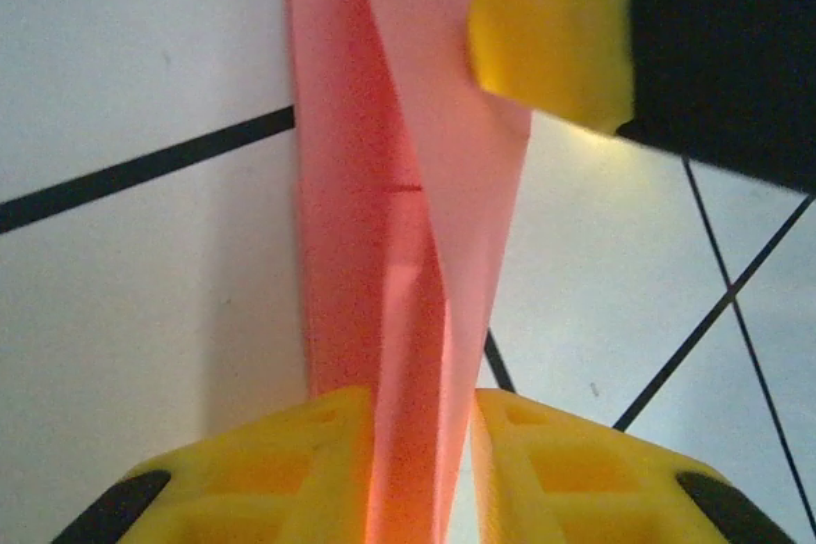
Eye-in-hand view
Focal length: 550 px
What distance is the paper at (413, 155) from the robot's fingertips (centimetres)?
The distance from the fingertips to the paper at (413, 155) is 4.8 centimetres.
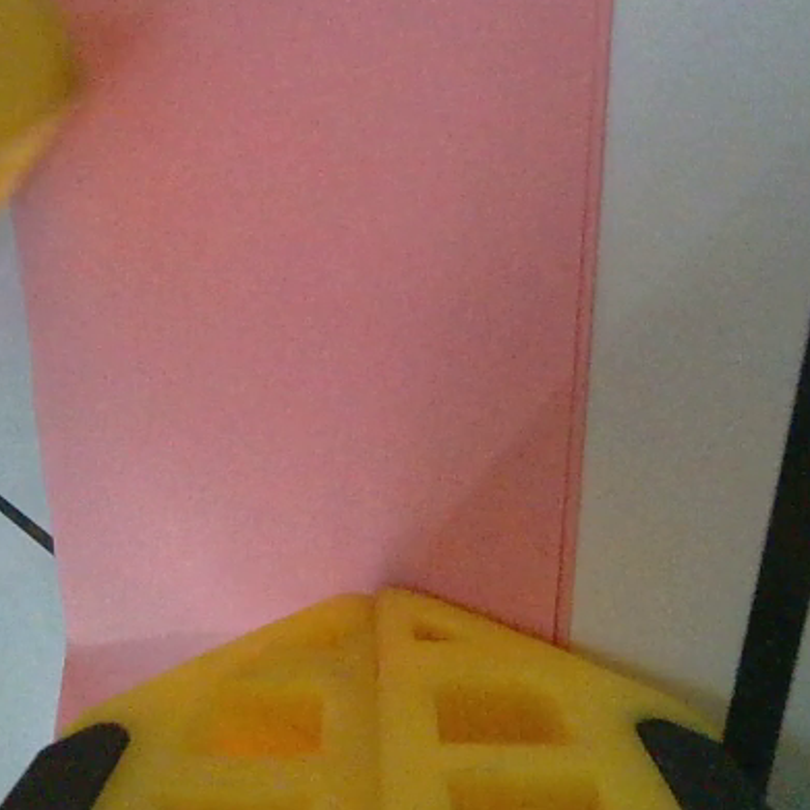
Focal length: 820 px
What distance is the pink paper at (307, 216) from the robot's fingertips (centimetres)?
The distance from the fingertips to the pink paper is 4.8 centimetres.
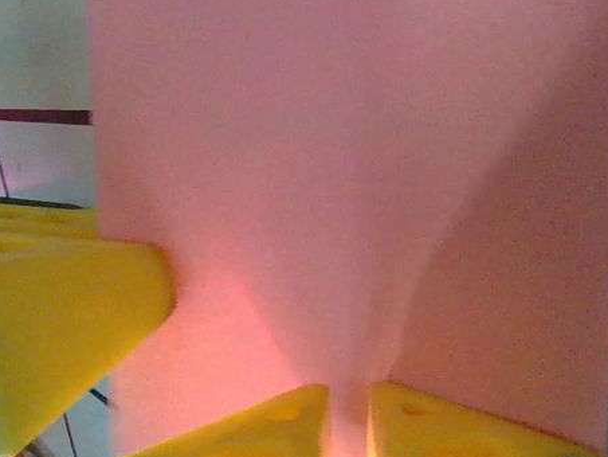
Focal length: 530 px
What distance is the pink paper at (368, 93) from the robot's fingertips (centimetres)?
The distance from the fingertips to the pink paper is 5.4 centimetres.
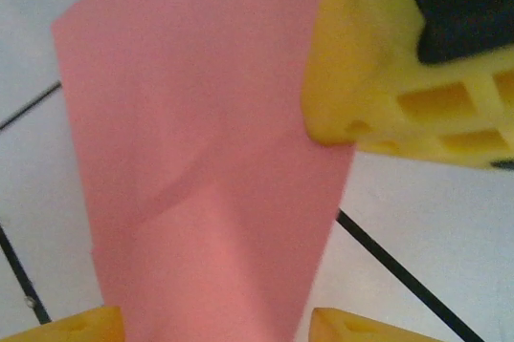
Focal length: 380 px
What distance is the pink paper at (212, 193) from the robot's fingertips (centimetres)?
The distance from the fingertips to the pink paper is 5.0 centimetres.
